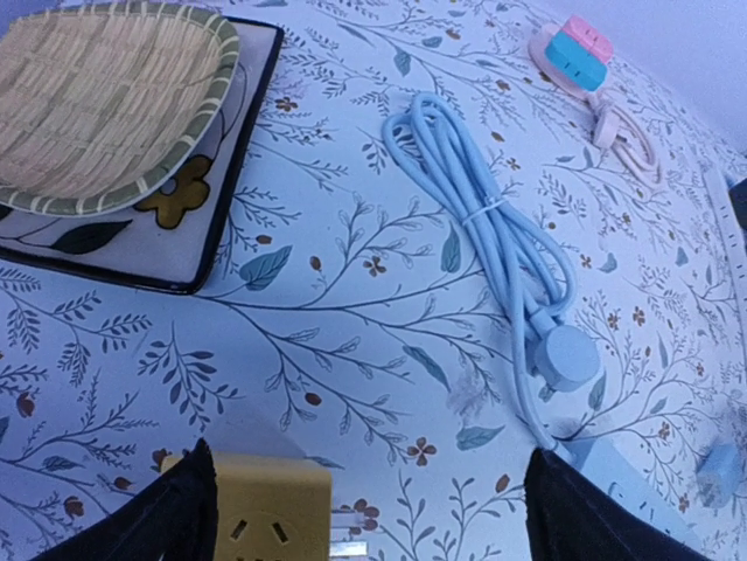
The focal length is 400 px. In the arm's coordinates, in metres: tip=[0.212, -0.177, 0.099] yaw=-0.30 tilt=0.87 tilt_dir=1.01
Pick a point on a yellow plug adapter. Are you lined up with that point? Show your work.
Yellow plug adapter: at (273, 499)
Going straight down, the gripper lands at: (315, 454)
Offset right in the image ≈ -0.022 m
Offset up in the image ≈ -0.012 m
Image right, in the arm's axes = (cos(yaw), sin(yaw)) = (cos(-0.30), sin(-0.30)) = (0.955, -0.296)
Image up, in the arm's axes = (-sin(yaw), cos(yaw)) = (0.296, 0.955)
Move = offset right · image right + offset up · image up = -0.022 · (0.955, -0.296) + (-0.012) · (0.296, 0.955) = (-0.025, -0.005) m
New position = tip + move = (0.212, -0.177) + (-0.025, -0.005) = (0.187, -0.182) m
Length of the move = √((-0.025)² + (-0.005)²) = 0.025 m
Lined up (within 0.02 m)? 0.025 ≥ 0.02, so no
